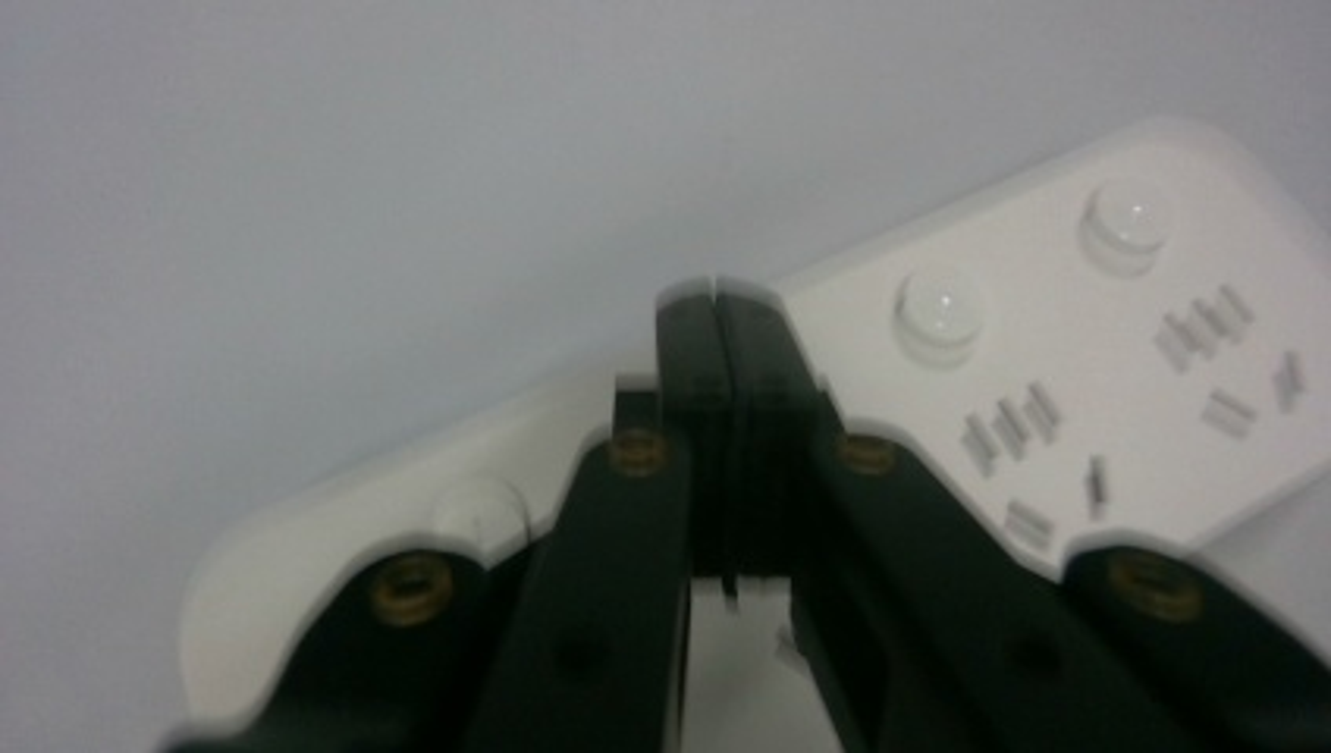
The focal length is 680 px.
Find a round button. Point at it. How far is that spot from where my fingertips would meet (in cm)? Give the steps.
Where the fingertips would meet: pixel (696, 347), depth ≈ 10.8 cm
Round button: pixel (1128, 211), depth ≈ 12.5 cm
Forward = object depth - fingertip depth = 12.5 - 10.8 = 1.7 cm
Right of the fingertips ≈ 8.1 cm
Down from the fingertips ≈ -2.6 cm
Distance = √(forward² + right² + down²) = √(1.7² + 8.1² + (-2.6)²) = 8.7 cm
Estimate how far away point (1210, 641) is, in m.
0.053
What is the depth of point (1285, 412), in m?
0.115
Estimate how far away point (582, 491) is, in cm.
7.0
